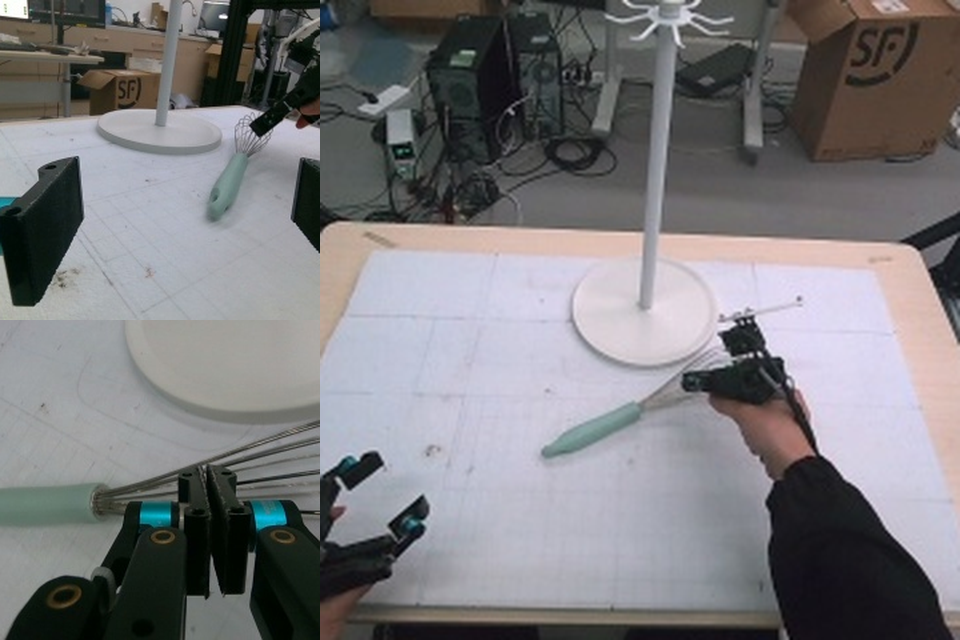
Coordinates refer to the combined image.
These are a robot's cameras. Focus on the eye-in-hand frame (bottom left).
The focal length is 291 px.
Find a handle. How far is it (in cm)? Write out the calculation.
Location: (32, 504)
Endpoints: (33, 487), (35, 526)
Size in the image = sqrt((35 - 33)^2 + (526 - 487)^2) = 39 px
Real size: about 2.4 cm
Depth = focal length * real size / size in the image = 291 * 2.4 / 39 = 17.9 cm
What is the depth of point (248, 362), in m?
0.153
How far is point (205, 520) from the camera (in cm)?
7.8
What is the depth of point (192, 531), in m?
0.078
